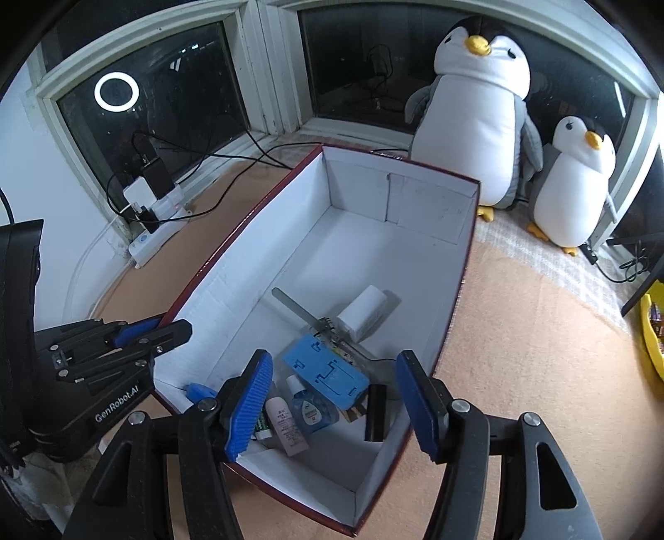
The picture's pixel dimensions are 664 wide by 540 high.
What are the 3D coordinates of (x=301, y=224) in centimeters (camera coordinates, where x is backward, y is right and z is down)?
(-30.6, -3.9, -7.8)

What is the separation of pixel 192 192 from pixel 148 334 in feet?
1.264

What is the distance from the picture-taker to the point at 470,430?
0.060m

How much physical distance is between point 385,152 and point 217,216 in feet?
1.081

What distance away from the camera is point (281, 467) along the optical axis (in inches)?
5.95

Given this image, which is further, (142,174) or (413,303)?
(142,174)

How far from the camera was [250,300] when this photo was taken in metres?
0.269

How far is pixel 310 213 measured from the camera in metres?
0.316

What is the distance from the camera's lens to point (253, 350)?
0.252 metres

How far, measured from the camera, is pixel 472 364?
223 millimetres

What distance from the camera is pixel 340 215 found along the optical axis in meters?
0.344

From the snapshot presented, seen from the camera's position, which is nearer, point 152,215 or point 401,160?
point 401,160

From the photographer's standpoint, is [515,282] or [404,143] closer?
[515,282]

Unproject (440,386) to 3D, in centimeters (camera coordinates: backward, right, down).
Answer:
(-8.6, 4.1, 3.7)

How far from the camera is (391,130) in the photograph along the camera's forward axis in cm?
44.6

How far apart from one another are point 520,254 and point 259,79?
0.596m

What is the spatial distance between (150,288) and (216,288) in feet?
0.666

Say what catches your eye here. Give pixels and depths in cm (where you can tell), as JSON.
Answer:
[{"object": "blue plastic phone stand", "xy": [326, 376], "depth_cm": 21.6}, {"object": "pinkish tube", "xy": [286, 428], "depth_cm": 19.3}, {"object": "white charger", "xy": [363, 312], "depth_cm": 22.7}, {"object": "black bar", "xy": [376, 413], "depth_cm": 19.8}, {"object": "ring light", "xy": [116, 92]}, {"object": "small blue bottle", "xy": [309, 411], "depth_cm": 20.0}]
